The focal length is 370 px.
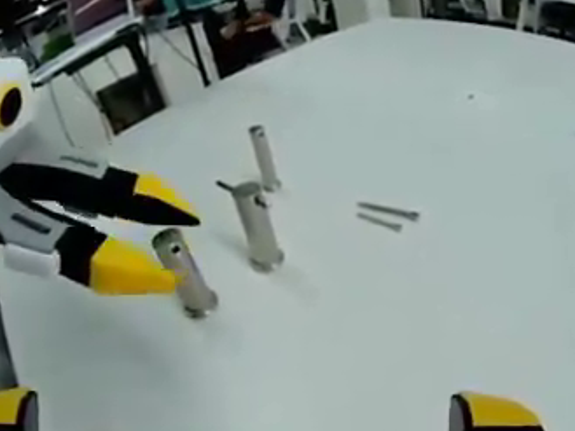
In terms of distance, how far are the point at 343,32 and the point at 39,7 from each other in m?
4.631

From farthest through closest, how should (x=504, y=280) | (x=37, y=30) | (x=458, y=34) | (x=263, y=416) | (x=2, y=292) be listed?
1. (x=37, y=30)
2. (x=458, y=34)
3. (x=2, y=292)
4. (x=504, y=280)
5. (x=263, y=416)

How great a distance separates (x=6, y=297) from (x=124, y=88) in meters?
2.223

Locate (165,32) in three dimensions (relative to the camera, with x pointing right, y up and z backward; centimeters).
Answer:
(-69.6, 112.8, -195.8)

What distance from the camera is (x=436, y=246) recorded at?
0.251 metres

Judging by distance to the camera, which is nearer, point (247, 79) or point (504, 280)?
point (504, 280)

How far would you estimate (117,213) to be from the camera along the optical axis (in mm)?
215

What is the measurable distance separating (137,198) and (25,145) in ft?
0.273

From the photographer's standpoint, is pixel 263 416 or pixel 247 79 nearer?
pixel 263 416

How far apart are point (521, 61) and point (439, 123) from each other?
1.181 ft

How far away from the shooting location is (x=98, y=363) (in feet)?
0.709

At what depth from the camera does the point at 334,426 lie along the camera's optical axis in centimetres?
16.5

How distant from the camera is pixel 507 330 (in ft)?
0.608

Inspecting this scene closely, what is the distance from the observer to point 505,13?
309.4 cm

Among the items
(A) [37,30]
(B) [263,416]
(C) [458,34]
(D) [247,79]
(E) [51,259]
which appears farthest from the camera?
(A) [37,30]

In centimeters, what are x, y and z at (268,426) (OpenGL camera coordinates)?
(-0.6, -10.9, -17.0)

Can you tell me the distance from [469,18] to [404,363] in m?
4.391

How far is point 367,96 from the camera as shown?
19.48 inches

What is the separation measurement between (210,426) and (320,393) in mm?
62

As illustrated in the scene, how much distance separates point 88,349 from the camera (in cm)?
22.7

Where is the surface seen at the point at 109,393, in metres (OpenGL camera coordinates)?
(-0.110, -0.115, -0.196)

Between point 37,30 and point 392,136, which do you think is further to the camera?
point 37,30

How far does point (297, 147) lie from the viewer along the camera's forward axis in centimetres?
40.9
